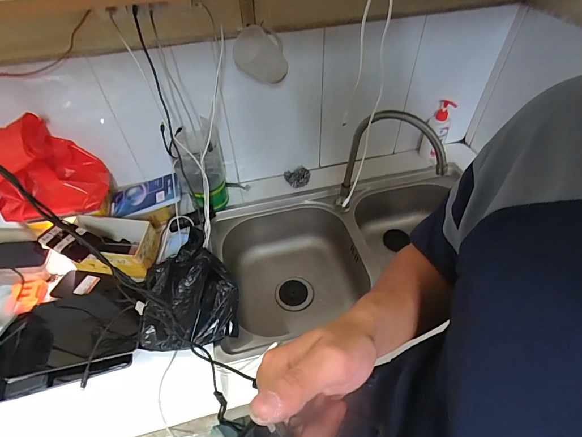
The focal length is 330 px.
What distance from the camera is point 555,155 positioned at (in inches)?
8.71

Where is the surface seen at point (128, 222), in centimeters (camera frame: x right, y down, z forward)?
(-37.1, 1.0, 75.4)

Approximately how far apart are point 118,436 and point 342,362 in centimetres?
54.4

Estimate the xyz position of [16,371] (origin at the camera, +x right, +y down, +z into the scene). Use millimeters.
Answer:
(-751, 418, 902)

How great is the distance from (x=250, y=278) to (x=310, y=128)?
57.2 cm

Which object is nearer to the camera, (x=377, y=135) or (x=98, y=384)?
(x=98, y=384)

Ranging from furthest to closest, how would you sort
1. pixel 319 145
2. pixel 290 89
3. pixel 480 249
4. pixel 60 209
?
pixel 319 145, pixel 290 89, pixel 60 209, pixel 480 249

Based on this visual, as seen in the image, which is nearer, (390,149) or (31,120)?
(31,120)

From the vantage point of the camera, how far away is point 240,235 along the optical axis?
92.3 cm

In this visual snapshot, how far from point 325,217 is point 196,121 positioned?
0.406 m

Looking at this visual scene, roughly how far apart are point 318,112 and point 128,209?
64.6 centimetres

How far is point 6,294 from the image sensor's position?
0.714m

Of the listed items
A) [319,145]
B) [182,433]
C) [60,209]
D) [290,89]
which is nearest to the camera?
[182,433]

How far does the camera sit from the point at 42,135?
0.665 metres

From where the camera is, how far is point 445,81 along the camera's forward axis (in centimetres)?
89.7

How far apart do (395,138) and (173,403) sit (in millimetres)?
832

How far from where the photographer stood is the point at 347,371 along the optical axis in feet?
0.722

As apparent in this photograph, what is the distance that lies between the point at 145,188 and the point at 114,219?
112 mm

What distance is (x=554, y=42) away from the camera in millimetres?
771

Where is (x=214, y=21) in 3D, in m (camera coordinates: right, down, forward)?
(-0.136, -0.349, 0.583)

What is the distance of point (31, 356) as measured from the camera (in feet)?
3.080

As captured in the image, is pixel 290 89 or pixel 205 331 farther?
pixel 290 89

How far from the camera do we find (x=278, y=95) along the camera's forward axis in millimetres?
920
